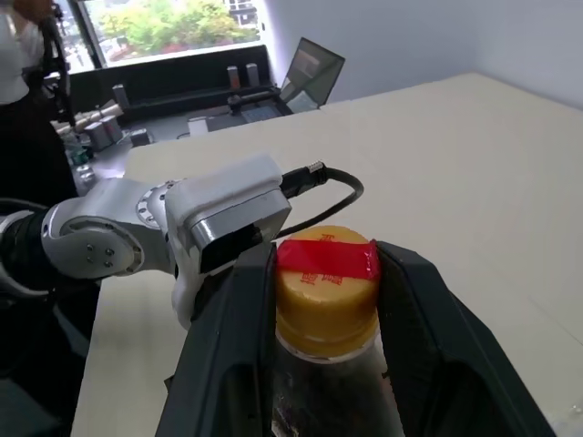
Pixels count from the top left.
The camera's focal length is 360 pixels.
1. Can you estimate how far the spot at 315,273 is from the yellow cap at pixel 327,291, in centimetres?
0.6 centimetres.
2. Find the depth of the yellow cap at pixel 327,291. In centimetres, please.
8.4 centimetres.
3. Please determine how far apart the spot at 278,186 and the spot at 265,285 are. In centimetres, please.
7.2 centimetres.
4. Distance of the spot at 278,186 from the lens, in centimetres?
14.1 centimetres.
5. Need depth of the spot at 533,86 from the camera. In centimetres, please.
69.9 centimetres.
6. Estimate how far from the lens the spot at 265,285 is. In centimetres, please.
7.4 centimetres.
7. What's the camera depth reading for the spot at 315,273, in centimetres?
8.8 centimetres.
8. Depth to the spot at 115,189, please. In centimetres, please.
23.4 centimetres.
